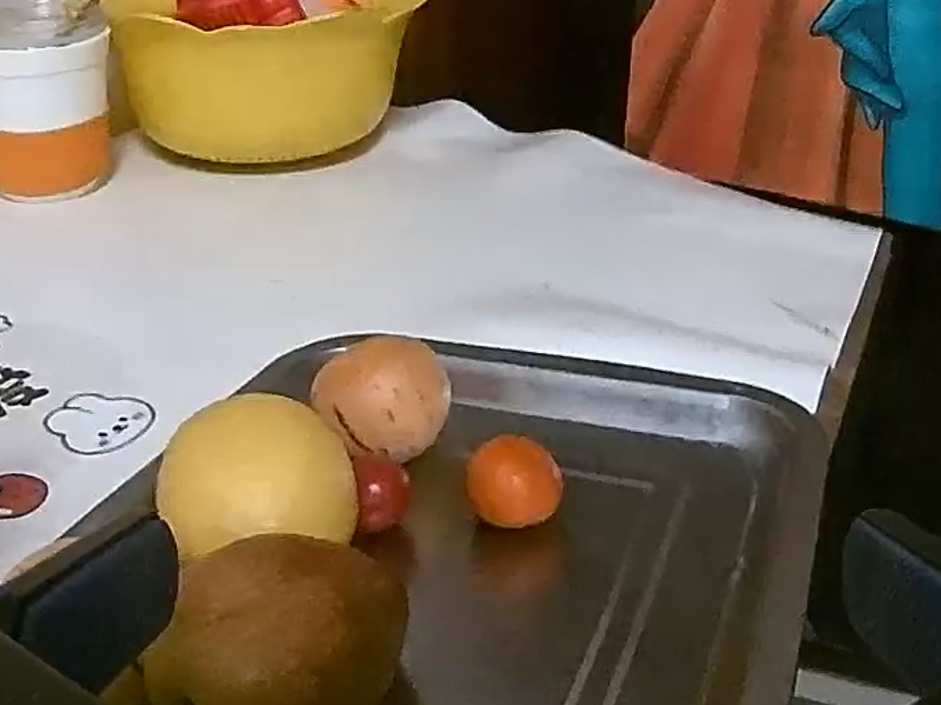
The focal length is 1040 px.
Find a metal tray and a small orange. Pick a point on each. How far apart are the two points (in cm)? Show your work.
Metal tray: pixel (776, 425), depth: about 34.1 cm
Small orange: pixel (516, 483), depth: about 30.0 cm
Difference in the image plane: about 8.9 cm
Depth difference = 34.1 - 30.0 = 4.1 cm
Distance = sqrt(difference in the image plane^2 + depth difference^2) = sqrt(8.9^2 + 4.1^2) = 9.8 cm
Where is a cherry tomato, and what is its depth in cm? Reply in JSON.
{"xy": [382, 494], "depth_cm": 29.7}
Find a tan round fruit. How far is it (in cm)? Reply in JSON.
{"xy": [382, 398], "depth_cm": 32.1}
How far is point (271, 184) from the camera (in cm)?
59.8
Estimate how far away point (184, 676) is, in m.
0.195
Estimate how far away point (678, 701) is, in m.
0.238
